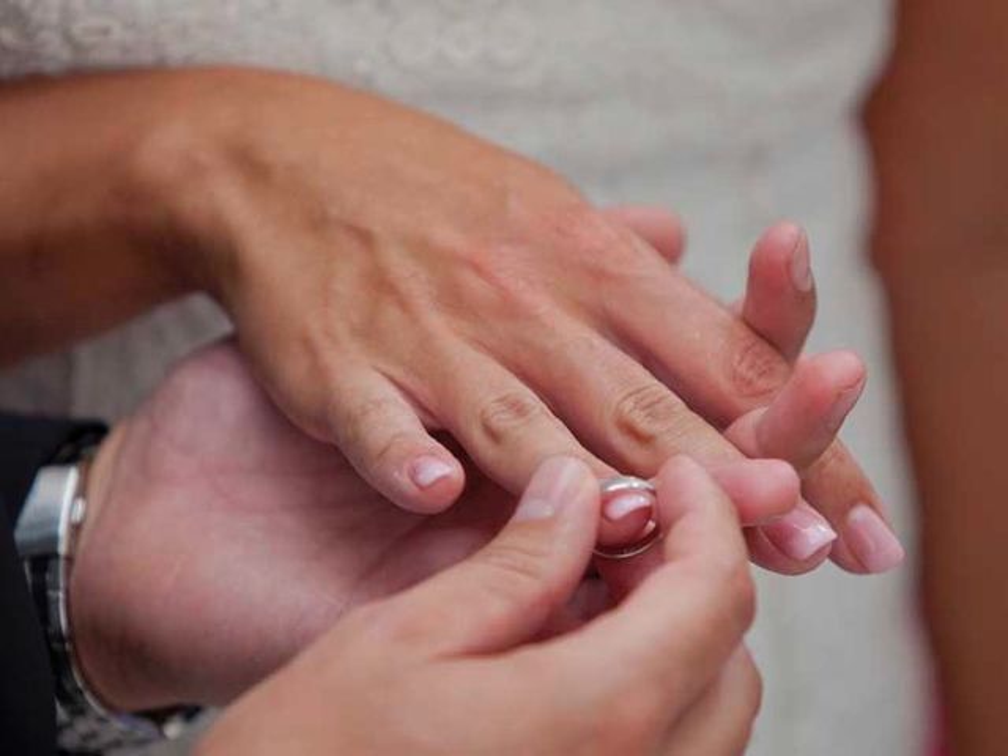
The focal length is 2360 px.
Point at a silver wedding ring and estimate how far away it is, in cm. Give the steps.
Location: (651, 528)
Edge pixels: (627, 476), (630, 556)
Apparent span = sqrt((630 - 627)**2 + (556 - 476)**2) = 80 px
Real span ~ 2.0 cm
Distance from the camera = focal length * real span / apparent span = 2360 * 2.0 / 80 = 59.0 cm
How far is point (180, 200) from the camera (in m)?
0.71
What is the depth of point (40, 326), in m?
0.76
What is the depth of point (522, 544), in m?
0.55
